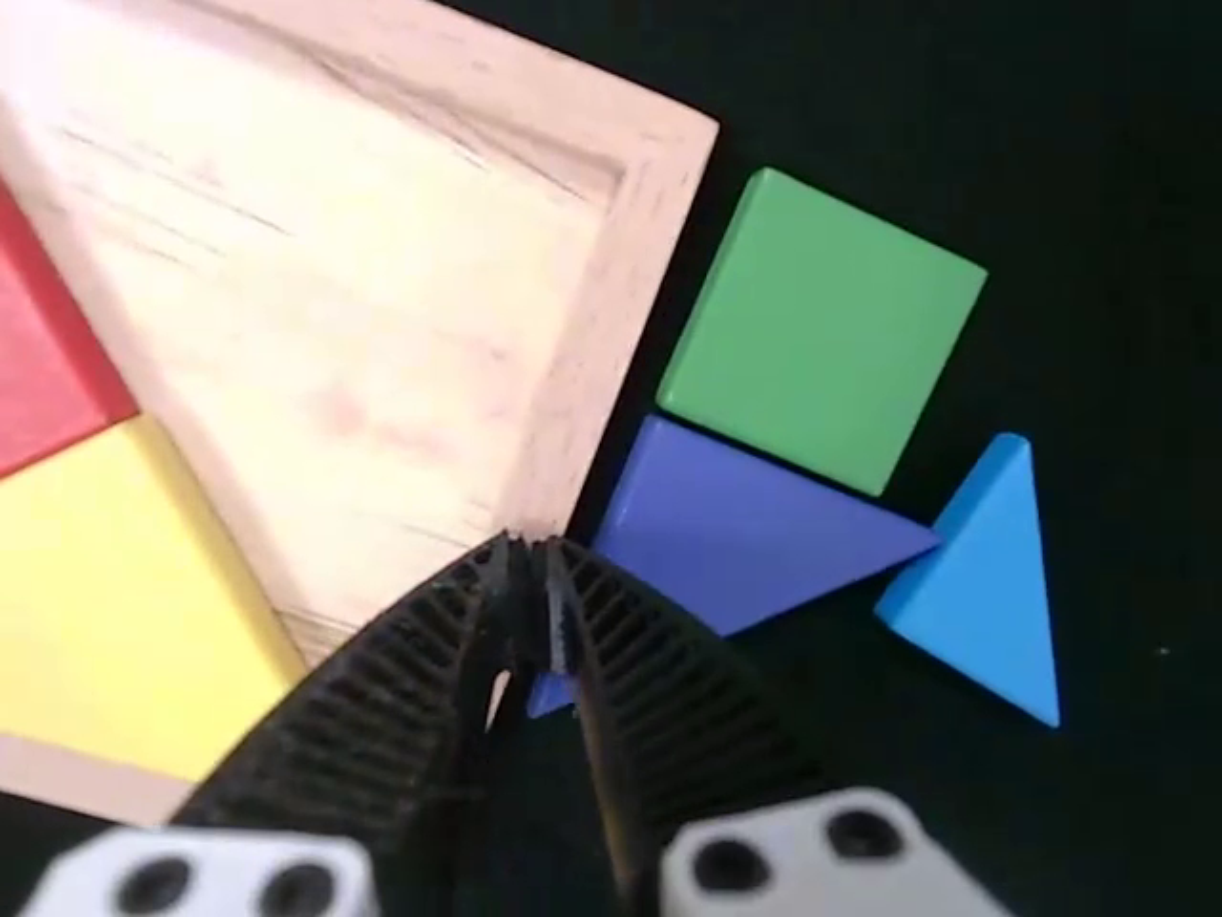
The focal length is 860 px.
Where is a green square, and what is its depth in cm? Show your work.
Position in the image: (829, 316)
Edge pixels: (764, 450), (874, 216)
Size in the image = sqrt((874 - 764)**2 + (450 - 216)**2) = 259 px
Actual size ~ 3.5 cm
Distance from the camera = focal length * actual size / size in the image = 860 * 3.5 / 259 = 11.6 cm
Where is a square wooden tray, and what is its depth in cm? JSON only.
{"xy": [363, 237], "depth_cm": 11.9}
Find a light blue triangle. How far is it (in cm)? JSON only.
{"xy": [969, 602], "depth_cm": 13.1}
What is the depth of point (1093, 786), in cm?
14.8
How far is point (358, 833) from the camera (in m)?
0.078
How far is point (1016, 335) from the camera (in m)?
0.131
